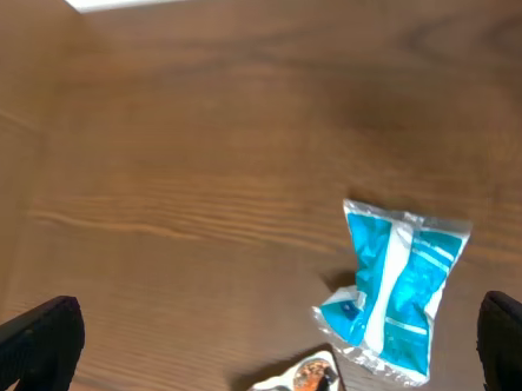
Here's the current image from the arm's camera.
Operator question: is the blue pack @ 396,290 on the right of the gripper? Yes or no?
yes

how far left right up down to get on the spot @ 302,377
(in mm)
38mm to the right, 265mm down

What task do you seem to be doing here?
I seem to be moving in to pick up an item from the surface below.

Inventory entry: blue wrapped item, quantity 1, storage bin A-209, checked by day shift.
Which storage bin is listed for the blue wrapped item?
Bin A-209

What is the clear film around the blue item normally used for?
It is normally used to wrap and protect what is inside.

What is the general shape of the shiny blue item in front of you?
It is roughly rectangular, with crinkled edges.

